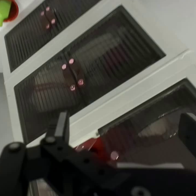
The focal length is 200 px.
Is the spot at pixel (57, 125) farther from the camera than the door handles at (68, 76)? Return JSON. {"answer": false}
I'm wondering how far the door handles at (68, 76) is from the spot at pixel (56, 96). In centimetres, please. No need to be exact. Return JSON. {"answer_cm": 6}
need distance the spot at pixel (57, 125) to the spot at pixel (21, 167)
In centimetres, please. No need to be exact. Return JSON. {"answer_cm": 4}
Check: the spot at pixel (148, 121) nearer than 20 cm to camera? Return JSON. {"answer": false}
